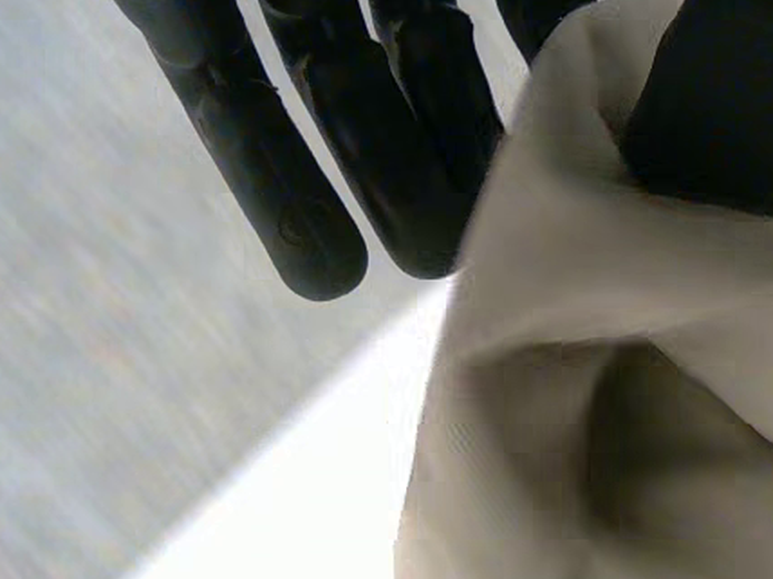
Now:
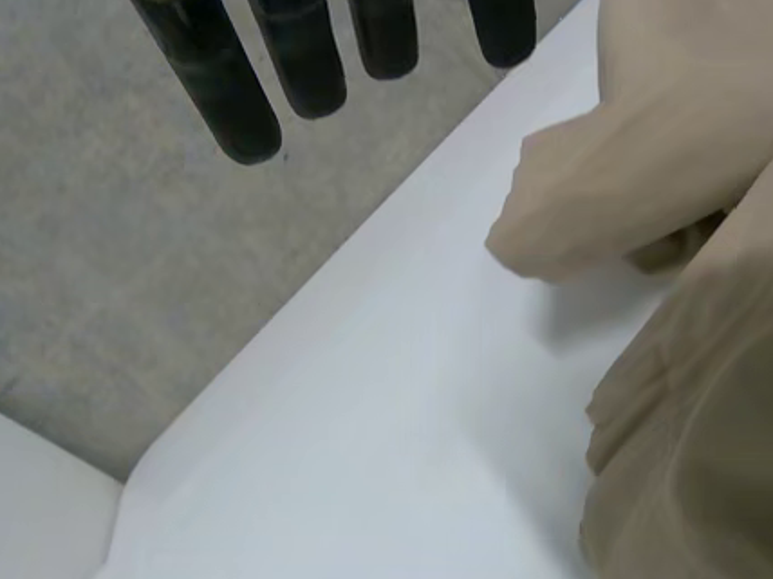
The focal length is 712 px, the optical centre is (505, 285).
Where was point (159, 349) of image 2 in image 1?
[81, 532]
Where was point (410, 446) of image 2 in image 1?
out of view
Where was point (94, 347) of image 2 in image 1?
[3, 530]
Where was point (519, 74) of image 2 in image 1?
hidden
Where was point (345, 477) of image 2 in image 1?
out of view
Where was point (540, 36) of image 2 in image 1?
hidden
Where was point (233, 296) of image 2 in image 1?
[174, 471]
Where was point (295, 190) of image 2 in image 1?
[253, 354]
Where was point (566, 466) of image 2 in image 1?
out of view
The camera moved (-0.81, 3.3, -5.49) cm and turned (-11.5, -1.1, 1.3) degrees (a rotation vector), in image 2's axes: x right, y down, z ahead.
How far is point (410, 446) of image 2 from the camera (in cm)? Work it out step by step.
In image 1: out of view, so can't triangulate
Estimated depth ≈ 37.2 cm
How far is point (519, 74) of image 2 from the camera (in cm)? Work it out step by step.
In image 1: hidden, so can't triangulate
Estimated depth ≈ 71.4 cm
